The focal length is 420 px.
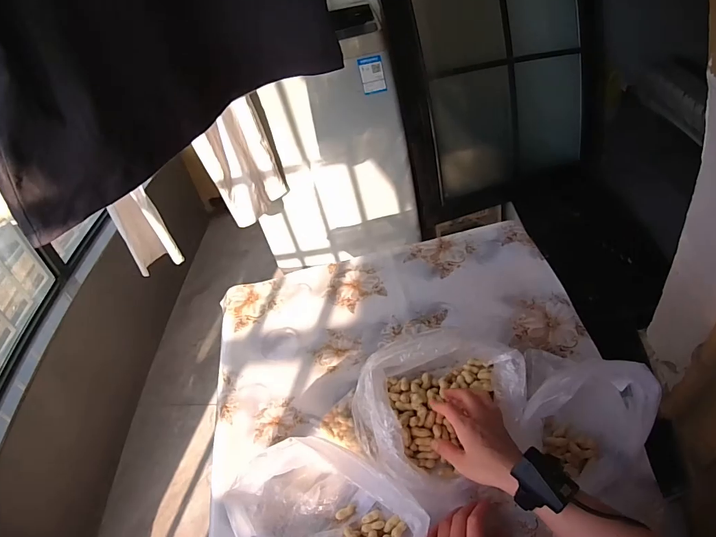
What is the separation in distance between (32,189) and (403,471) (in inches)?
19.09

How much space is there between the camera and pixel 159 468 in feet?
3.689

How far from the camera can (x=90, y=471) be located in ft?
3.760

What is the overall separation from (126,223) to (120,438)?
95.4 centimetres

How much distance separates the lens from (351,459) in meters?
0.449

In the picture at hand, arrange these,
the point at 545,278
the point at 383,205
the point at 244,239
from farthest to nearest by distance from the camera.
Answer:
the point at 244,239, the point at 383,205, the point at 545,278

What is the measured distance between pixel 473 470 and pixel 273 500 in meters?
0.254

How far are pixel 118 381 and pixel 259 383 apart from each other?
1.049m

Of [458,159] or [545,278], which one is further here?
[458,159]

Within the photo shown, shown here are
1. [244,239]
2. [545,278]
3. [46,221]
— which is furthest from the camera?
[244,239]

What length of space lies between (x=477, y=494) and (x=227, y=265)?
156.2 centimetres

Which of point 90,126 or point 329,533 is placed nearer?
point 90,126

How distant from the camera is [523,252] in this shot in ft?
2.462

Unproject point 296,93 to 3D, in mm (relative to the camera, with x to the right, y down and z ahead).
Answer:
(-161, -486, 1090)

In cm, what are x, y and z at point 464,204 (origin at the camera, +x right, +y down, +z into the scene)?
(39.8, -23.6, 151.4)

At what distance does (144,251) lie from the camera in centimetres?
105.0

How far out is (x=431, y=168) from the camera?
134.9 centimetres

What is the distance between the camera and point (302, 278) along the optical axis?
32.42 inches

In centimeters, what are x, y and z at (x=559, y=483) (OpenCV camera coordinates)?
(19.3, 19.7, 32.3)

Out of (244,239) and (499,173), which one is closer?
(499,173)

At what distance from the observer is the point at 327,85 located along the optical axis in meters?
1.077

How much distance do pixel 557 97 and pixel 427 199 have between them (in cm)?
62.6

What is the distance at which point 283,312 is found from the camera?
0.760 m
